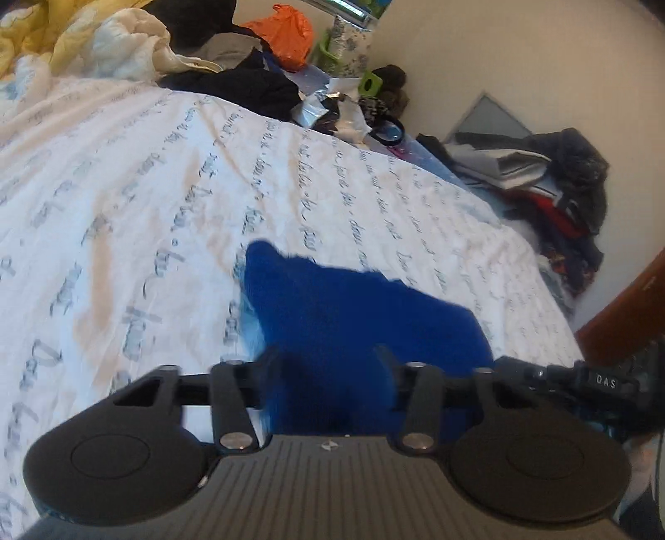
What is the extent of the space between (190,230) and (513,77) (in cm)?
253.9

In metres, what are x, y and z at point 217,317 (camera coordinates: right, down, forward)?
(-0.080, 0.029, 0.214)

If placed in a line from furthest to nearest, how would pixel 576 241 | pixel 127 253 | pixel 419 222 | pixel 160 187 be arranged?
pixel 576 241
pixel 419 222
pixel 160 187
pixel 127 253

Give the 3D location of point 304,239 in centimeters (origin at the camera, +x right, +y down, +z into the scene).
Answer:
(-2.3, -4.0, 32.3)

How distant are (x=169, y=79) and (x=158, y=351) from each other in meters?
0.545

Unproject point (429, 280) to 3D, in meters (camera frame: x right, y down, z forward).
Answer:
(0.135, 0.004, 0.393)

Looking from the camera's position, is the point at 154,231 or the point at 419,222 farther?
the point at 419,222

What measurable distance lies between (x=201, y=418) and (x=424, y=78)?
294.2 cm

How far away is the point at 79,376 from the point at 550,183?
1910 mm

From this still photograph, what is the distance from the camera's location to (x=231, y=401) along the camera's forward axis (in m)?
0.075

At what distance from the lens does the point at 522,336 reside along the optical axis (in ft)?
1.418

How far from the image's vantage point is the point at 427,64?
7.147ft

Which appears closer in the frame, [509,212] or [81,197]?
[81,197]

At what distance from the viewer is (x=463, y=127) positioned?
6.790 feet

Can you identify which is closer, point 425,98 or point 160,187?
point 160,187

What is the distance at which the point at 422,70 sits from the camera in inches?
87.81

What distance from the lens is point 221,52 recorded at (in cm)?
61.4

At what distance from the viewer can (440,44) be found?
201.8 centimetres

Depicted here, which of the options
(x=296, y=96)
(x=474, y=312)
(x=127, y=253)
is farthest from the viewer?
(x=296, y=96)

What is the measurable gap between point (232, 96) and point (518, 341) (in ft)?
2.199

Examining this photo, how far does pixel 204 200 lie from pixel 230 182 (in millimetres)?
49

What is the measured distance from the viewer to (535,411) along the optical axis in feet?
0.201

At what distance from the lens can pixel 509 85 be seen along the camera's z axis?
5.550ft
